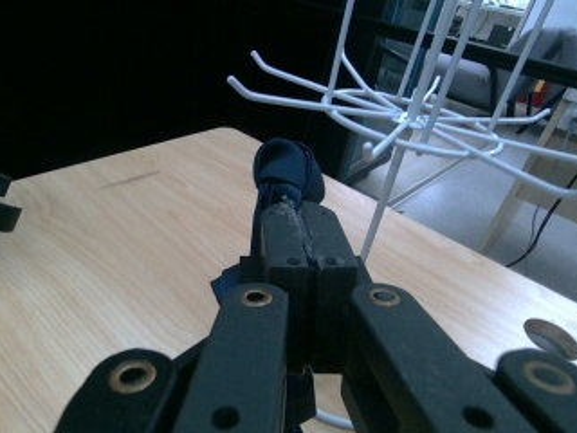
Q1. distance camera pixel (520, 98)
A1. About 3.481 m.

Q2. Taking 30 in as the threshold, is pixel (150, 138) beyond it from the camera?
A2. Yes.

